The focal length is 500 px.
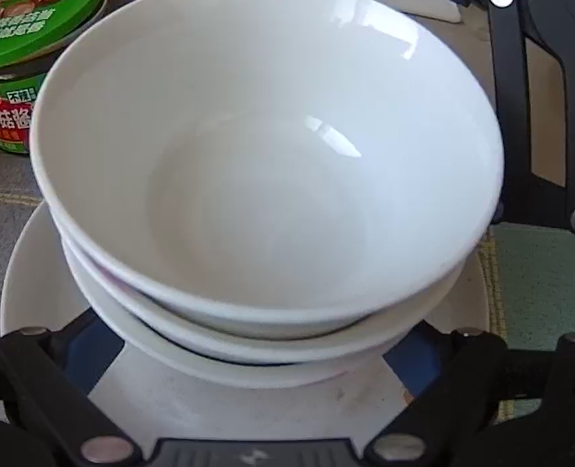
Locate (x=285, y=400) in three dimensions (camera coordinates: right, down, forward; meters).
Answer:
(0.000, 0.062, 0.178)

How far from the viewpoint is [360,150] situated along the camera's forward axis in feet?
0.481

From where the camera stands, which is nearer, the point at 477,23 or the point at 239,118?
the point at 239,118

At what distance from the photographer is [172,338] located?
0.090 m

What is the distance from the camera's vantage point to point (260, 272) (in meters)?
0.129

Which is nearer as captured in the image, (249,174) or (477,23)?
(249,174)

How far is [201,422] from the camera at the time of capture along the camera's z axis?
175mm

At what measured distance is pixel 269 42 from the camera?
5.55 inches

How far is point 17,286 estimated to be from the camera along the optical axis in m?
0.165

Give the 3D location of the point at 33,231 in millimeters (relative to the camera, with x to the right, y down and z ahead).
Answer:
(-100, 1, 179)

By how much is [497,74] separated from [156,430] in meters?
0.168

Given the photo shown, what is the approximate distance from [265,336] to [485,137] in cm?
6.5

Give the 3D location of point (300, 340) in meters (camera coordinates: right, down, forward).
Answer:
(0.002, 0.019, 0.088)

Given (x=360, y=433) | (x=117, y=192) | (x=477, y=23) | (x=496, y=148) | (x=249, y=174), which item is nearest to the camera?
(x=496, y=148)

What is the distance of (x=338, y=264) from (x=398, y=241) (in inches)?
0.67

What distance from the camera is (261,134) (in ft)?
0.493

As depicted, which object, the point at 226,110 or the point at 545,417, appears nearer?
the point at 545,417

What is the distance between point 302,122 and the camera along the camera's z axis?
5.97 inches

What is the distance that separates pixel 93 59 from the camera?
0.115 metres

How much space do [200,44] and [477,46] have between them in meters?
0.312

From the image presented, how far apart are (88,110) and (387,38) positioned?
0.274ft

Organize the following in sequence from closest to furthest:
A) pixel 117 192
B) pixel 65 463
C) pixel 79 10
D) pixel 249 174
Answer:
pixel 65 463, pixel 117 192, pixel 249 174, pixel 79 10

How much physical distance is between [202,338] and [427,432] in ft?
0.136
